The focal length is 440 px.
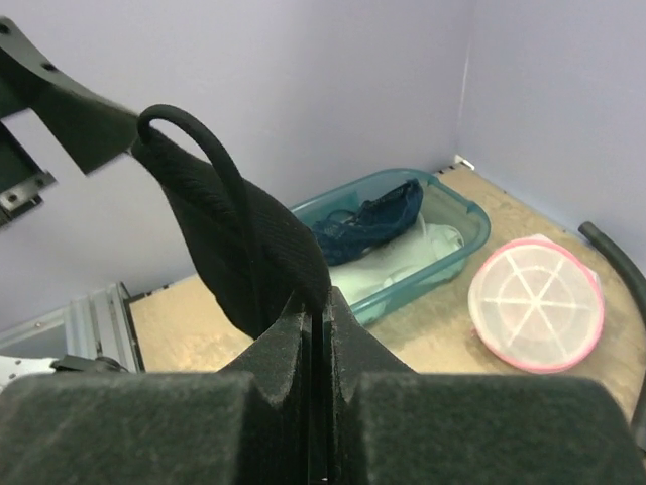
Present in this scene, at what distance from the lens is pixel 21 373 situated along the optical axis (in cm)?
44.1

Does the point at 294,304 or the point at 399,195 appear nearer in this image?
the point at 294,304

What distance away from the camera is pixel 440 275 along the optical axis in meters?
0.649

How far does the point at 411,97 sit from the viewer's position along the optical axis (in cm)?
83.6

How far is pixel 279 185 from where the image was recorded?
80.2cm

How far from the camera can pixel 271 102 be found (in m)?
0.707

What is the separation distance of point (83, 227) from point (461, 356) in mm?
593

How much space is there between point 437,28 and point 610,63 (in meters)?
0.288

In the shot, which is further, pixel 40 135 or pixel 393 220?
pixel 393 220

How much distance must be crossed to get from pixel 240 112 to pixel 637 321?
0.652 meters

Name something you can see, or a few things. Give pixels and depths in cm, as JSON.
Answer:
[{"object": "black fabric bra", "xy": [230, 227], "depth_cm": 13.2}]

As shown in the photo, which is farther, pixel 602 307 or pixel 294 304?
pixel 602 307

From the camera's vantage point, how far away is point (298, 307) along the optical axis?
11.9cm

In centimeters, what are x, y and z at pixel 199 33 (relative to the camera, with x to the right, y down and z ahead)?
(-17.0, -28.6, 60.2)

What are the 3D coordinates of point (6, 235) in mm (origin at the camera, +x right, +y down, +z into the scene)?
(-459, -9, 629)

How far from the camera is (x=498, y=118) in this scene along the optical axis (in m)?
0.830

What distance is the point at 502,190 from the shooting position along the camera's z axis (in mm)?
858

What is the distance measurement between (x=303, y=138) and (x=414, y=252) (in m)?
0.276
